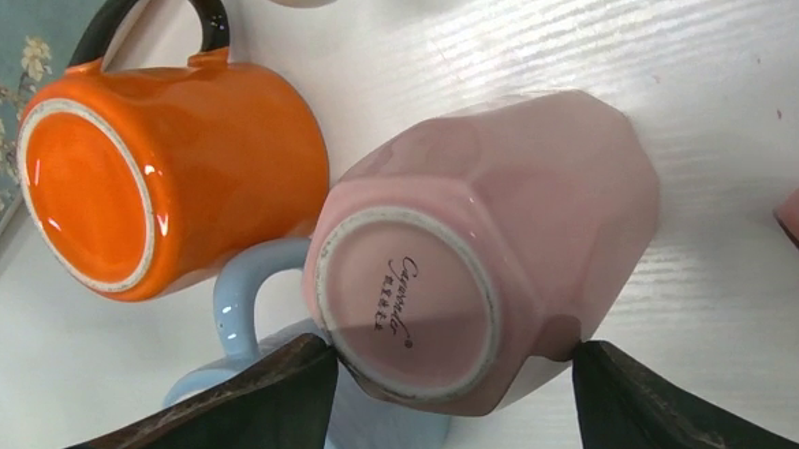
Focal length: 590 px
> Does the orange mug @ [163, 174] stretch wider than 30 cm? (Y/N)
N
> Tell me the distance from the viewpoint to the orange mug @ [163, 174]. In centimeters, please.
19.3 cm
> Estimate how far from the lens the pink faceted mug @ [477, 246] is. In centimeters, please.
10.9 cm
